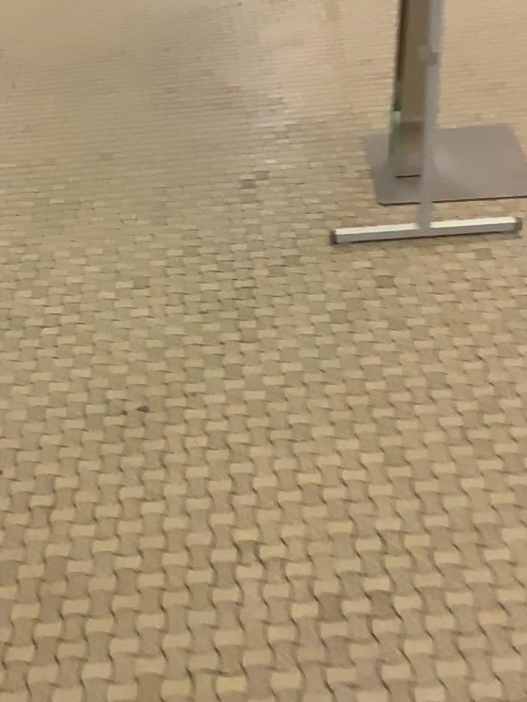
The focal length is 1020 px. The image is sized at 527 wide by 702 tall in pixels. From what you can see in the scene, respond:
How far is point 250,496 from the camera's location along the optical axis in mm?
1794

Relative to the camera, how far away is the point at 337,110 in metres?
3.02

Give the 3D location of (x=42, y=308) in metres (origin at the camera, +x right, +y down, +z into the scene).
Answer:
(-0.50, -0.10, 2.28)

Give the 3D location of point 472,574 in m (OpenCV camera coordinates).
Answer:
(0.33, 0.35, 1.65)

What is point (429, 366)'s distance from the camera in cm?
205

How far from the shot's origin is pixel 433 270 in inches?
91.1

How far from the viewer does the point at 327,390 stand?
2.01 meters

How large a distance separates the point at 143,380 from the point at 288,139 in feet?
3.60

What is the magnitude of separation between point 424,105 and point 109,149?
0.94m

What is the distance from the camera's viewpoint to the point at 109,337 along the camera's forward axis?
7.16 ft

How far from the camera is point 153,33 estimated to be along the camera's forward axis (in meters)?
3.61

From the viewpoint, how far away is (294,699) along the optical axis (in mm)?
1480

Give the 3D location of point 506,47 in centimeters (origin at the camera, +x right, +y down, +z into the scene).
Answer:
(79, -98, 332)

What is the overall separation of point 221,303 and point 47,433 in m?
0.52

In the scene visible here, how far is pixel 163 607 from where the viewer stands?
161cm
